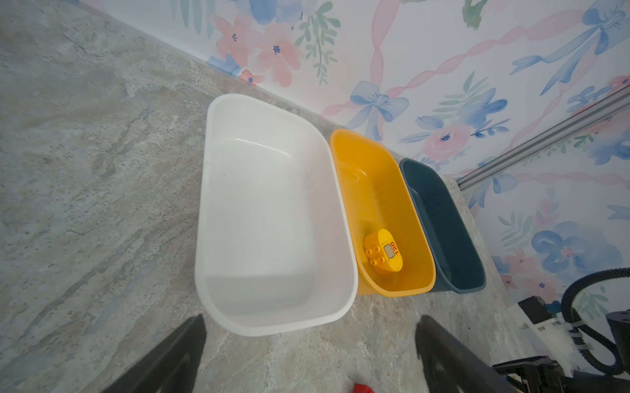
How big is the sideways gap from the hand to the white container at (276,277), and which way? Report lengths in inches.
Answer: left: 1.4
Distance of the white container from the lens? Report lengths in inches. Leave out the unit.
Answer: 10.2
